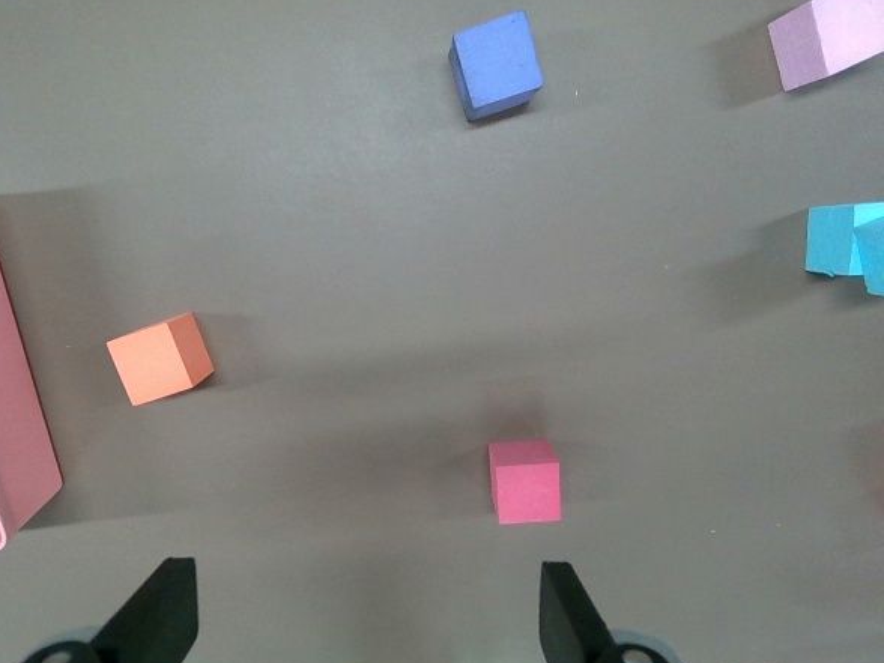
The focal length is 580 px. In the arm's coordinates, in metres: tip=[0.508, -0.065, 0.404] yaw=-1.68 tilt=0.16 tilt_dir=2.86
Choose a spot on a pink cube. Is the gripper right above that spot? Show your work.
Pink cube: at (525, 468)
Spot straight below the gripper: (408, 313)
Gap right in the image ≈ 0.105 m
Gap up in the image ≈ -0.132 m
Image right, in the arm's axes = (cos(yaw), sin(yaw)) = (cos(-1.68), sin(-1.68)) = (-0.109, -0.994)
Image up, in the arm's axes = (-sin(yaw), cos(yaw)) = (0.994, -0.109)
Move = gap right × image right + gap up × image up = 0.105 × (-0.109, -0.994) + (-0.132) × (0.994, -0.109) = (-0.143, -0.090) m
Goal = tip + move = (0.508, -0.065) + (-0.143, -0.090) = (0.365, -0.155) m
Length of the move = √((-0.143)² + (-0.090)²) = 0.169 m
Lined up (within 0.02 m)? 0.169 ≥ 0.02, so no
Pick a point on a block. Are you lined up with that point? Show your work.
Block: at (160, 361)
Spot straight below the gripper: (408, 313)
Gap right in the image ≈ -0.219 m
Gap up in the image ≈ -0.028 m
Image right, in the arm's axes = (cos(yaw), sin(yaw)) = (cos(-1.68), sin(-1.68)) = (-0.109, -0.994)
Image up, in the arm's axes = (-sin(yaw), cos(yaw)) = (0.994, -0.109)
Move = gap right × image right + gap up × image up = -0.219 × (-0.109, -0.994) + (-0.028) × (0.994, -0.109) = (-0.004, 0.221) m
Goal = tip + move = (0.508, -0.065) + (-0.004, 0.221) = (0.504, 0.156) m
Length of the move = √((-0.004)² + 0.221²) = 0.221 m
Lined up (within 0.02 m)? 0.221 ≥ 0.02, so no
